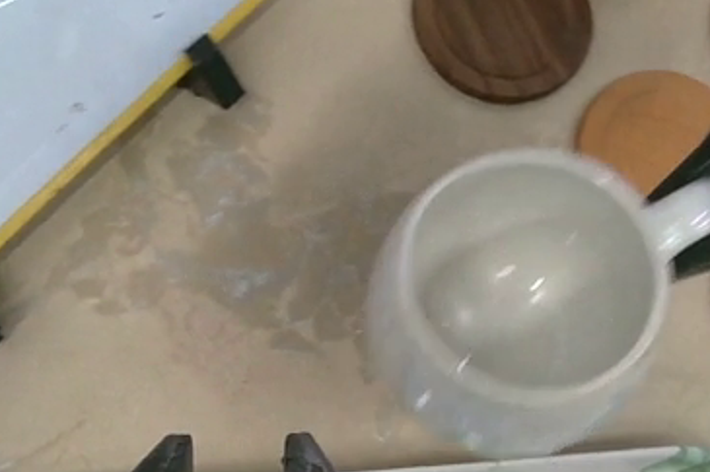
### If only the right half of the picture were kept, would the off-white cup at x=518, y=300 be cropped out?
no

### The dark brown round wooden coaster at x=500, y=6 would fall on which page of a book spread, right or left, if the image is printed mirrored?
left

